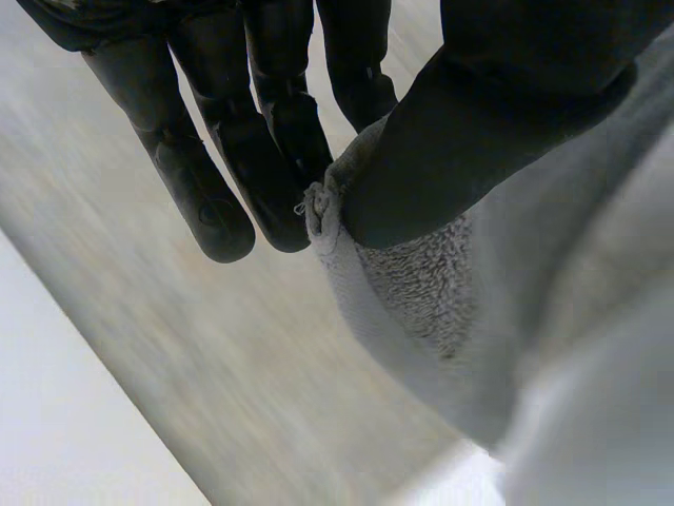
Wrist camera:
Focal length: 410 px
### Depth of point [319, 303] from the viewer? No need to be exact. Spell it out.
five hundred forty-eight millimetres

### What's the distance to point [313, 256] from the camera position? No need to be exact. Spell it out.
five hundred fifty-one millimetres

### What's the depth of point [273, 342] in this frame? No need to be exact. Spell it out.
five hundred forty-five millimetres

### How far is point [471, 464] from where the picture was taken? No need to be exact. Spell it out.
five hundred twelve millimetres

### Give me the range from the camera to point [410, 441]. No need to be exact. Spell it out.
five hundred forty-three millimetres

### Now find how far point [410, 441] is from point [313, 256]. No need to be exact. Spell it out.
two hundred seventy-five millimetres

